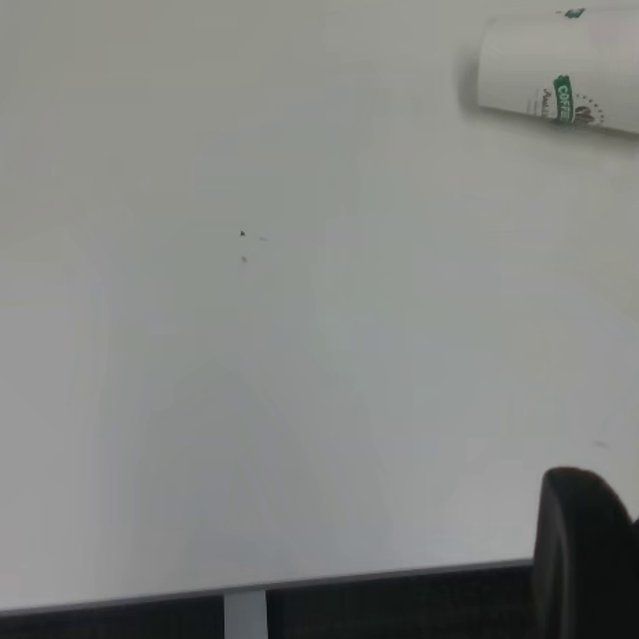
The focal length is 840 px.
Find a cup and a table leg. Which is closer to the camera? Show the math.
Cup: at (574, 71), depth: about 55.0 cm
Table leg: at (246, 623), depth: about 116.2 cm
Compare the depths: 55.0 < 116.2
Closer: cup
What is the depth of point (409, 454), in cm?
49.1
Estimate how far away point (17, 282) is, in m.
0.556
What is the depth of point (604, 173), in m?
0.575
